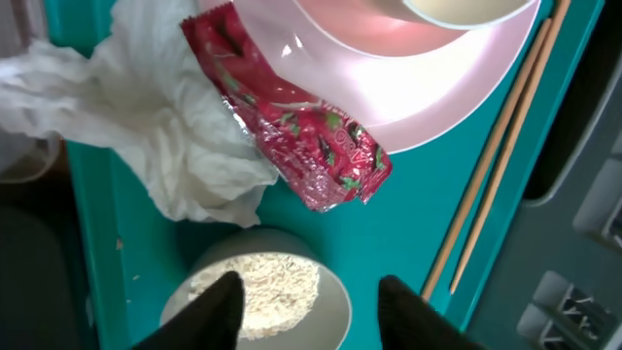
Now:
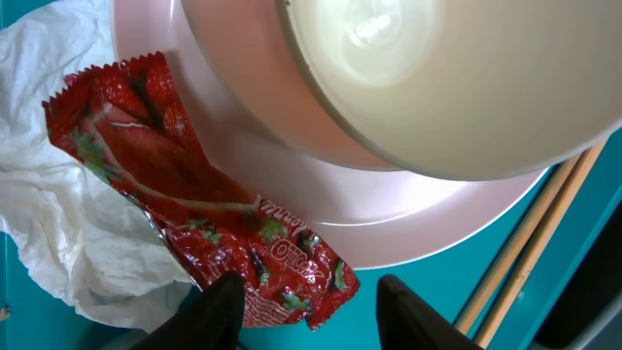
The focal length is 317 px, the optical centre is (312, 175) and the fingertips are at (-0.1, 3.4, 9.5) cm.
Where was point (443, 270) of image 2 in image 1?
[450, 152]
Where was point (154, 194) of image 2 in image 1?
[259, 98]
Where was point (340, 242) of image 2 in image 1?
[375, 134]
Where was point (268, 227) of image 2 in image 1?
[330, 118]
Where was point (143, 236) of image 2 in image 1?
[229, 152]
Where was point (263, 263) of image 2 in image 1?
[330, 148]
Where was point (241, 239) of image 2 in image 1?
[313, 129]
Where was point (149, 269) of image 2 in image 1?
[236, 178]
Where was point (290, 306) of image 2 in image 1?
[346, 186]
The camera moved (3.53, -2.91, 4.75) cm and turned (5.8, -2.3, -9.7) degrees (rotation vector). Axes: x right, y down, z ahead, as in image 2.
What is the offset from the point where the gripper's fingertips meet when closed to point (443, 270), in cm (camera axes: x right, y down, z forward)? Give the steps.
Same point in image 1: (450, 152)
Lens distortion: small
With the camera's turn undone = (450, 152) rotated by (-5.8, 2.3, 9.7) degrees = (465, 209)
Disparity in y = 209 − 270 = -61 px
Pixels from centre = 209 − 175 = 34 px
Depth = (focal length × move down − pixels from centre × move ahead) / disparity = (317 × (-2.91) − 34 × 4.75) / (-61) = (-922.47 − 161.5) / (-61) = -1083.97 / (-61) = 17.8 cm
Right of the camera = (x − centre x) × depth / focal length = (443 − 312) × 17.8 / 317 = 7.4 cm
Down from the camera = (y − centre y) × depth / focal length = (270 − 175) × 17.8 / 317 = 5.3 cm
Offset = (right, down, depth) − fingertips = (7.4, 5.3, 17.8) − (-0.1, 3.4, 9.5) = (7.5, 1.9, 8.3) cm
If I closed now, would that point be between the fingertips? no
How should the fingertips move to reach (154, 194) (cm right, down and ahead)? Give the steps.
Same point in image 1: (259, 98)
Lens distortion: small
With the camera's turn undone = (259, 98) rotated by (-5.8, 2.3, 9.7) degrees = (284, 125)
Disparity in x = 284 − 154 = 130 px
Pixels from centre = 284 − 312 = -28 px
Depth = (focal length × move right − pixels from centre × move ahead) / disparity = (317 × 3.53 − (-28) × 4.75) / 130 = (1119.01 − (-133)) / 130 = 1252.01 / 130 = 9.6 cm
Right of the camera = (x − centre x) × depth / focal length = (154 − 312) × 9.6 / 317 = -4.8 cm
Down from the camera = (y − centre y) × depth / focal length = (194 − 175) × 9.6 / 317 = 0.6 cm
Offset = (right, down, depth) − fingertips = (-4.8, 0.6, 9.6) − (-0.1, 3.4, 9.5) = (-4.7, -2.8, 0.1) cm
If I closed now, would that point be between the fingertips? no
